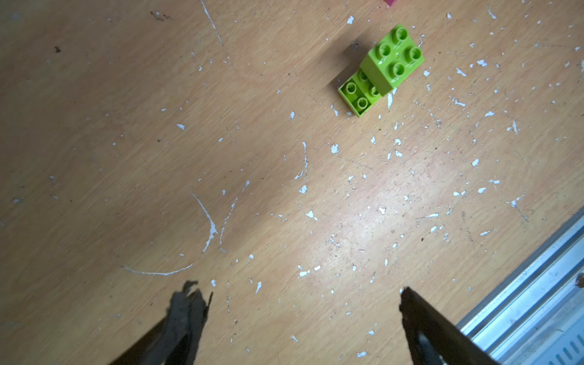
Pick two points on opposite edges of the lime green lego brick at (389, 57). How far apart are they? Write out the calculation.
Actual size ≈ 3.1 cm
Opposite edges: (377, 44), (407, 76)
Size in pixels = √((407 − 377)² + (76 − 44)²) = 44 px
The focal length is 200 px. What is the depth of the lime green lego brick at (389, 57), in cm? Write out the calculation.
Depth = focal length × actual size ÷ size in pixels = 200 × 3.1 ÷ 44 = 14.1 cm
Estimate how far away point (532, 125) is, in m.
0.22
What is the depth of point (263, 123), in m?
0.20
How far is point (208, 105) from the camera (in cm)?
19.6
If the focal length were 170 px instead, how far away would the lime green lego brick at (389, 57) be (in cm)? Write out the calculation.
Depth = focal length × actual size ÷ size in pixels = 170 × 3.1 ÷ 44 = 12.0 cm
